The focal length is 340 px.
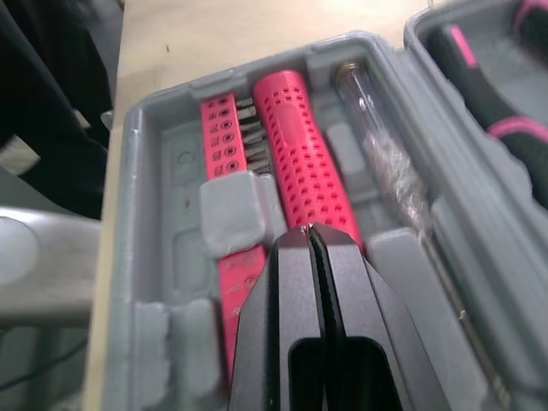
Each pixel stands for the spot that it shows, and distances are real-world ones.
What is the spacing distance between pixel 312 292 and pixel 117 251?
8.1 centimetres

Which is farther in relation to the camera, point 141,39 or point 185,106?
point 141,39

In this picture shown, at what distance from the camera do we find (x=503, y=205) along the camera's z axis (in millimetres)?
94

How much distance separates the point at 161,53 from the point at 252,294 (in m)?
0.195

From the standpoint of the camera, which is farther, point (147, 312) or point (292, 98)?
point (292, 98)

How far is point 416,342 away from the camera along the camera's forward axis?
2.33 inches

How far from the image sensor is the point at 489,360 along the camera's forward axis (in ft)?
0.273

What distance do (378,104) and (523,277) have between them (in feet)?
0.260

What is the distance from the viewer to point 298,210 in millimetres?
112

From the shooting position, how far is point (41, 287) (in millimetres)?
253

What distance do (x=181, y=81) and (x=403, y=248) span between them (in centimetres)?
15.2

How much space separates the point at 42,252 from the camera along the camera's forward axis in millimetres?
260

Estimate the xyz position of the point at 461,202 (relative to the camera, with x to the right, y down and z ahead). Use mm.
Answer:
(55, -1, 99)

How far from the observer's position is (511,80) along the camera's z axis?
4.98 inches

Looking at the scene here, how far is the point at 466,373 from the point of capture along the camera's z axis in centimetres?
8.1

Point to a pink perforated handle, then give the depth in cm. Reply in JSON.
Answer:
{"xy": [303, 172], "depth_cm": 11.6}

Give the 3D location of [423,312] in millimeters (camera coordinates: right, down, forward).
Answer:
(40, 29, 90)

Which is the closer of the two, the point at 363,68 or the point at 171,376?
the point at 171,376
